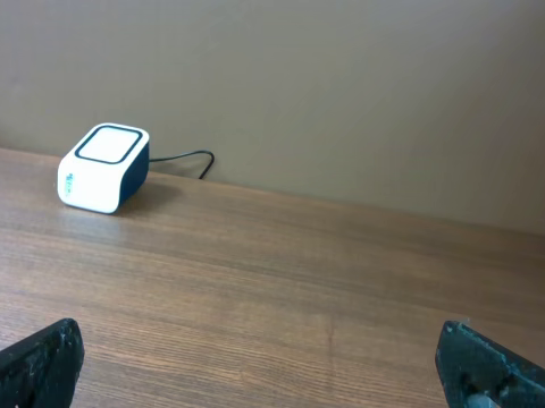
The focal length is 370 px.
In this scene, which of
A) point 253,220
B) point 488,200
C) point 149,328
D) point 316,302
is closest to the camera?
point 149,328

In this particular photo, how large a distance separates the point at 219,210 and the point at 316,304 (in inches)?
8.75

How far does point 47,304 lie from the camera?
32.7 centimetres

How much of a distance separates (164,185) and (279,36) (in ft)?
0.955

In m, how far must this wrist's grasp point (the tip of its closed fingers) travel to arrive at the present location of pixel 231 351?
0.241

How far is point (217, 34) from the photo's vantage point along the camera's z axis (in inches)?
21.41

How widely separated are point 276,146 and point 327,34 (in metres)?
0.186

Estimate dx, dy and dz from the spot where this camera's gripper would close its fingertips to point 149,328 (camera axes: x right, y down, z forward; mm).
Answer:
(-106, 76, 228)

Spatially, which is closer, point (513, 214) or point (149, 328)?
point (149, 328)

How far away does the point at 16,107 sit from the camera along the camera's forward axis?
605 mm

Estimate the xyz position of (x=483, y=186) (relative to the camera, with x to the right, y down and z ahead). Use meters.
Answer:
(0.354, -0.030, 0.628)

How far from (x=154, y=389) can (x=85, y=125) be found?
1.621 ft

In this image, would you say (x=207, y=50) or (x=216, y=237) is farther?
(x=207, y=50)

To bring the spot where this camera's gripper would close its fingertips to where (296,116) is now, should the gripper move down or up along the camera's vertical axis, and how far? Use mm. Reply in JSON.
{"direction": "up", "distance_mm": 175}

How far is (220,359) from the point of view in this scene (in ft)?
1.005

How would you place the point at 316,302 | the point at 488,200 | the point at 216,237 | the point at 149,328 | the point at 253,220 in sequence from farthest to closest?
the point at 488,200
the point at 253,220
the point at 216,237
the point at 316,302
the point at 149,328

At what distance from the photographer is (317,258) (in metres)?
0.471

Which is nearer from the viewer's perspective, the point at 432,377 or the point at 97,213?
the point at 432,377

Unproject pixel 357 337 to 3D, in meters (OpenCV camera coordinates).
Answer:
(0.081, 0.129, 0.358)

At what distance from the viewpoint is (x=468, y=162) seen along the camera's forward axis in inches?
24.09

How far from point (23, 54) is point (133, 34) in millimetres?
188

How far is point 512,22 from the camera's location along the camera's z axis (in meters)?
0.523

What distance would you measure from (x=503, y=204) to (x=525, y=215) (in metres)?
0.047

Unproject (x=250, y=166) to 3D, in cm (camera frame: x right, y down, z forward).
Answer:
(-3.8, -6.5, 63.1)

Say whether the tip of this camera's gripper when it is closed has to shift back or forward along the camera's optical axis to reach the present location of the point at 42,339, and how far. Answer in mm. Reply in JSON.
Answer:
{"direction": "back", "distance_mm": 17}

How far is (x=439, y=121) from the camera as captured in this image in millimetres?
586

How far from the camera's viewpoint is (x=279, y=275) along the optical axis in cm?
42.5
